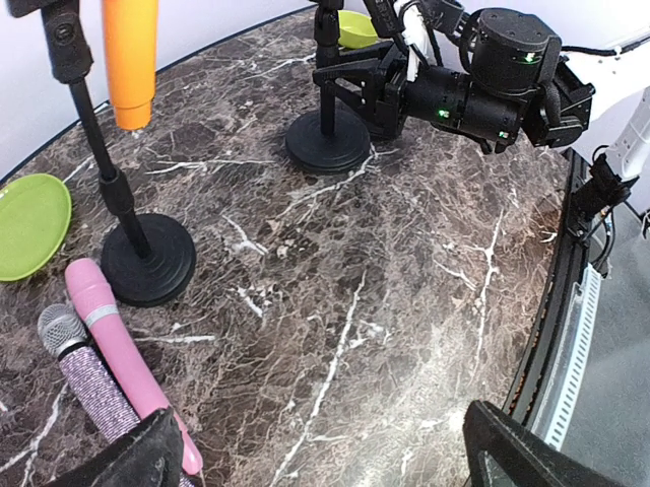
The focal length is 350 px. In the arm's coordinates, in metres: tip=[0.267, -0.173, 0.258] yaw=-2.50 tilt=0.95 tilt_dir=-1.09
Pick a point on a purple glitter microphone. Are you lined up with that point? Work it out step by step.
Purple glitter microphone: pixel (62, 332)
Spot straight below the gripper: (267, 426)
Offset right in the image ≈ -0.201 m
Offset up in the image ≈ 0.060 m
Image right, in the arm's axes = (cos(yaw), sin(yaw)) = (cos(-2.50), sin(-2.50)) = (-0.801, -0.598)
Image up, in the arm's axes = (-sin(yaw), cos(yaw)) = (0.598, -0.801)
Move = offset right * image right + offset up * image up = -0.201 * (-0.801, -0.598) + 0.060 * (0.598, -0.801) = (0.197, 0.072) m
New position = tip + move = (0.267, -0.173) + (0.197, 0.072) = (0.464, -0.101) m
Distance to move = sqrt(0.197^2 + 0.072^2) = 0.210 m
Lined up (within 0.02 m)? 0.210 >= 0.02, so no
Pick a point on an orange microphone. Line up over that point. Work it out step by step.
Orange microphone: pixel (129, 19)
Spot straight below the gripper: (267, 426)
Offset right in the image ≈ -0.105 m
Offset up in the image ≈ 0.169 m
Image right, in the arm's axes = (cos(yaw), sin(yaw)) = (cos(-2.50), sin(-2.50)) = (-0.801, -0.598)
Image up, in the arm's axes = (-sin(yaw), cos(yaw)) = (0.598, -0.801)
Move = offset right * image right + offset up * image up = -0.105 * (-0.801, -0.598) + 0.169 * (0.598, -0.801) = (0.185, -0.073) m
New position = tip + move = (0.267, -0.173) + (0.185, -0.073) = (0.452, -0.246) m
Distance to move = sqrt(0.185^2 + (-0.073)^2) = 0.199 m
Already lined up (within 0.02 m)? 0.199 >= 0.02, so no
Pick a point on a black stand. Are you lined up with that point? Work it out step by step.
Black stand: pixel (149, 254)
Spot straight below the gripper: (267, 426)
Offset right in the image ≈ -0.134 m
Offset up in the image ≈ 0.161 m
Image right, in the arm's axes = (cos(yaw), sin(yaw)) = (cos(-2.50), sin(-2.50)) = (-0.801, -0.598)
Image up, in the arm's axes = (-sin(yaw), cos(yaw)) = (0.598, -0.801)
Move = offset right * image right + offset up * image up = -0.134 * (-0.801, -0.598) + 0.161 * (0.598, -0.801) = (0.204, -0.049) m
New position = tip + move = (0.267, -0.173) + (0.204, -0.049) = (0.471, -0.222) m
Distance to move = sqrt(0.204^2 + (-0.049)^2) = 0.210 m
Lined up (within 0.02 m)? 0.210 >= 0.02, so no
